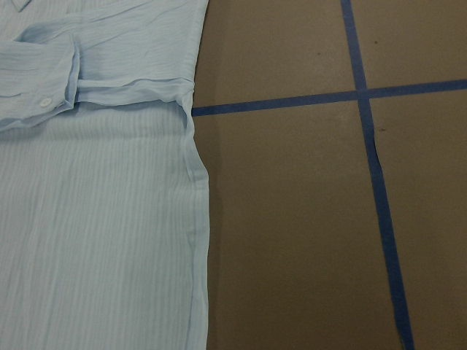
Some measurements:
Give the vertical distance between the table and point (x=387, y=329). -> It's 0.0 inches up.
